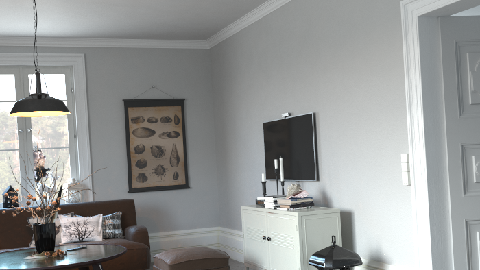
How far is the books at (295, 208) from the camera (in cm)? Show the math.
Opposite edges: (276, 208), (312, 208)
Real size ~ 30.7 cm
Size in the image = 312 - 276 = 36 px
Focal length ~ 610 px
Depth = focal length * real size / size in the image = 610 * 30.7 / 36 = 520.2 cm
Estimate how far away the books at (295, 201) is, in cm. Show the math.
Opposite edges: (277, 201), (313, 201)
Real size ~ 29.8 cm
Size in the image = 313 - 277 = 36 px
Depth = focal length * real size / size in the image = 610 * 29.8 / 36 = 504.9 cm
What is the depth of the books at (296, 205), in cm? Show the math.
Opposite edges: (278, 207), (313, 205)
Real size ~ 29.8 cm
Size in the image = sqrt((313 - 278)**2 + (207 - 205)**2) = 35 px
Depth = focal length * real size / size in the image = 610 * 29.8 / 35 = 519.4 cm
